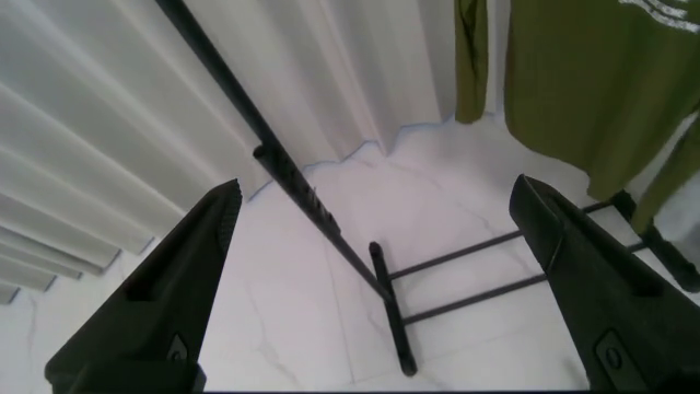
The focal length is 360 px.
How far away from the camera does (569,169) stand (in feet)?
3.68

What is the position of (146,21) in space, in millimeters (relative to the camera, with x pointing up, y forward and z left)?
(432, 850, 495)

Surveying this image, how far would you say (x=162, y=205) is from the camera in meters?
1.35

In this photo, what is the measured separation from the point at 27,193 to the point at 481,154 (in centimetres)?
153.1

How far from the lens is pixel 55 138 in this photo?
3.338ft

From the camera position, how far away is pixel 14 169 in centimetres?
105.8

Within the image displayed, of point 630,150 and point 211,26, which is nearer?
point 630,150

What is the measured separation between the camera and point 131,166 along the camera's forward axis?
1.15 metres

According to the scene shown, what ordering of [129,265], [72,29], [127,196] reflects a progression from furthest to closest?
[129,265] > [127,196] > [72,29]

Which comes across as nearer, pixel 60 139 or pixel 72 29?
pixel 72 29

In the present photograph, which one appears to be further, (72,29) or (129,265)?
(129,265)

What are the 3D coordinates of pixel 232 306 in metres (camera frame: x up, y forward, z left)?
(-0.388, 1.260, 0.416)

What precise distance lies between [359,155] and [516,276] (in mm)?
729

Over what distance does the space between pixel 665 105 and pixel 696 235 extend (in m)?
0.70

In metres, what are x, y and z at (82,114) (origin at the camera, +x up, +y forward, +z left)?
(0.239, 0.993, 0.759)

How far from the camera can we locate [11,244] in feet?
4.17

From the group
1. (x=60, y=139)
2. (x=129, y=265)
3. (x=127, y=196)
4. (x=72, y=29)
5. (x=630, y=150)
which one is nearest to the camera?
(x=630, y=150)

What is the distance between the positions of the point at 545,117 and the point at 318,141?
0.85 metres

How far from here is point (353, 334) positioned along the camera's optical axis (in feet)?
3.56

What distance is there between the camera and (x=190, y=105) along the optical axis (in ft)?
3.59

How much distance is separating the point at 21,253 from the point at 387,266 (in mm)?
1413

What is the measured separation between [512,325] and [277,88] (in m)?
0.99

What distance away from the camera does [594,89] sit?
54.0cm
